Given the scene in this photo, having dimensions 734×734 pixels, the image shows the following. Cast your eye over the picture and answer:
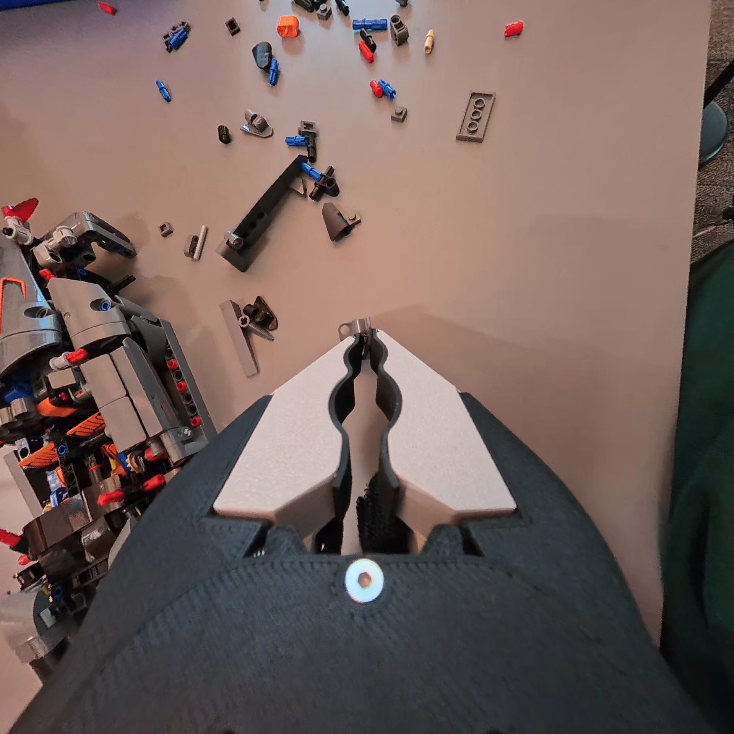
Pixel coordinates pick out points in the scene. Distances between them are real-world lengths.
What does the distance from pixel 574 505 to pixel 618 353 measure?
0.131 m

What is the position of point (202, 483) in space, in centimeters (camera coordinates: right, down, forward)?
(-3.7, 2.6, 6.8)

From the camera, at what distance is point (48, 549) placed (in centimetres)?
14.7

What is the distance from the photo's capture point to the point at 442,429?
0.082 metres

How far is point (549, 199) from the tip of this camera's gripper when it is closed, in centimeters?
13.3

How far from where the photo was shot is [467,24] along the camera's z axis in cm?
20.2

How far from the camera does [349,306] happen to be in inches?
7.31

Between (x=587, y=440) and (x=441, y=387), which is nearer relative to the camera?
(x=441, y=387)

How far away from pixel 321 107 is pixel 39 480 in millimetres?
302

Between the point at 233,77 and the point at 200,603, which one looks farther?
the point at 233,77

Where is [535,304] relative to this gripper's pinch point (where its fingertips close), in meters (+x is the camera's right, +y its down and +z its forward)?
(0.091, -0.019, 0.016)

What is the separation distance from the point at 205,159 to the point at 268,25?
0.115 metres

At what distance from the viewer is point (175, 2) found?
0.823 feet

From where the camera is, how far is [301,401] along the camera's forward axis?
0.302 ft

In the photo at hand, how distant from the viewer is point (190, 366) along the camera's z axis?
0.648 feet

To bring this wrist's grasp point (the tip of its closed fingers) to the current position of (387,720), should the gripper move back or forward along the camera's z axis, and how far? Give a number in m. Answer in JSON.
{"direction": "back", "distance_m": 0.115}

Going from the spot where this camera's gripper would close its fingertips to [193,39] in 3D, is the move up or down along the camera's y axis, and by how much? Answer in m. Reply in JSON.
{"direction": "up", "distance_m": 0.242}

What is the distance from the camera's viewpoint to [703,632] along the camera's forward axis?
120mm

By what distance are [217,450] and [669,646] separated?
0.205 metres

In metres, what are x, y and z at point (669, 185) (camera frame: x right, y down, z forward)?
(0.162, -0.097, 0.165)

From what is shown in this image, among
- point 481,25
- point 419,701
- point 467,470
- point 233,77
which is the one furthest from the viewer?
point 233,77

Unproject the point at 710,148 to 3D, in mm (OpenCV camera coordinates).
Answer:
(943, -602, 846)

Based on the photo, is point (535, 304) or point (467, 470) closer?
point (467, 470)

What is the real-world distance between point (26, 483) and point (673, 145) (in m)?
0.420

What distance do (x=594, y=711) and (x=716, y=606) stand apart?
13.9 cm

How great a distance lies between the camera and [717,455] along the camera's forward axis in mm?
130

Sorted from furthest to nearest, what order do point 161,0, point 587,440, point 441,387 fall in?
1. point 161,0
2. point 587,440
3. point 441,387
